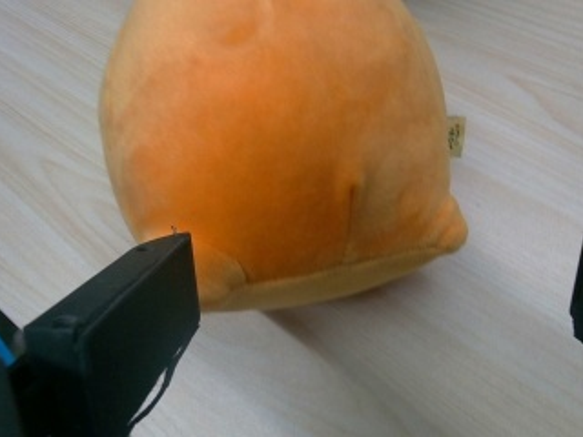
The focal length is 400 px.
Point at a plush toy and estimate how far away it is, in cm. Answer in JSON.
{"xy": [274, 113], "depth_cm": 10.7}
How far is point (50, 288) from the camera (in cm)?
19.5
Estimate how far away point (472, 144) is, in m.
0.22
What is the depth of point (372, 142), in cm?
11.9
